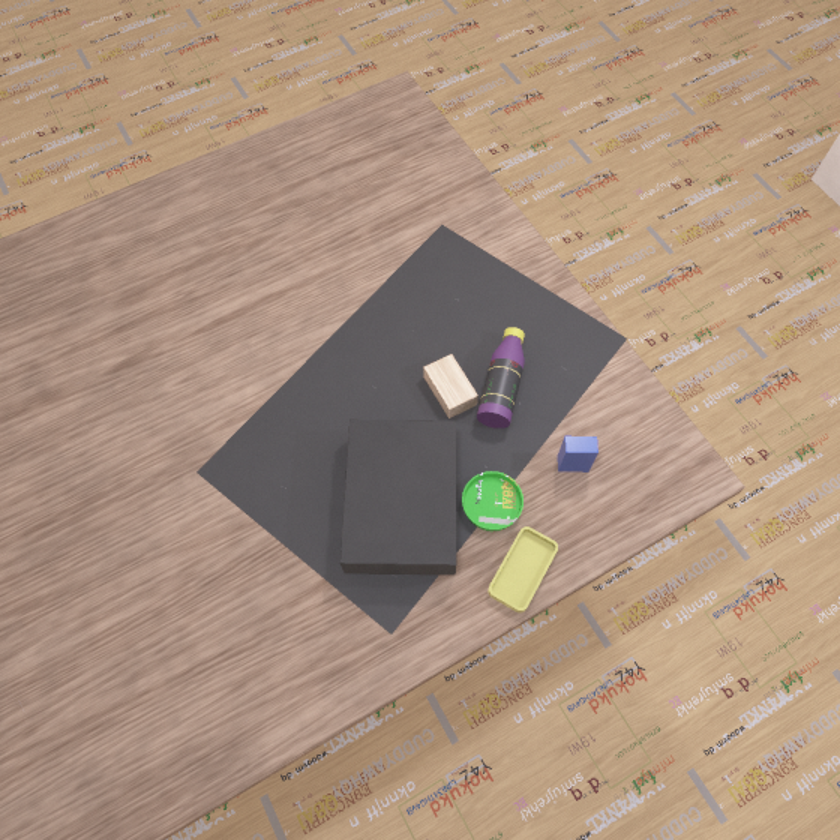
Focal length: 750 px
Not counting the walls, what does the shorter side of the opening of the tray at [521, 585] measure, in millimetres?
48
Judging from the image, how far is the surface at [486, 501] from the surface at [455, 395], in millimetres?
159
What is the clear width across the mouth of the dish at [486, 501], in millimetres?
79
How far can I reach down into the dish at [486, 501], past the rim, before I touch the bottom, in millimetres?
12
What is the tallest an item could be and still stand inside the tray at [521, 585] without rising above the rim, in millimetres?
11
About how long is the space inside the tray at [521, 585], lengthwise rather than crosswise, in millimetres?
98
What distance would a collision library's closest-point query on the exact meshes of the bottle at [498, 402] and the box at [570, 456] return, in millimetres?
77
